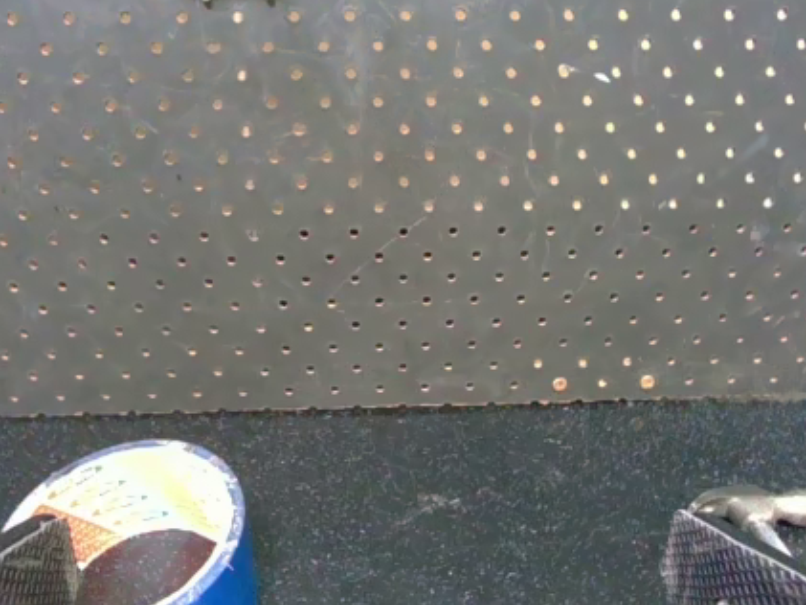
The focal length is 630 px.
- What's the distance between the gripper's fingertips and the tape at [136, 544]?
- 22 cm
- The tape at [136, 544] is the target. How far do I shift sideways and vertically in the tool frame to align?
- left: 11 cm, then down: 15 cm
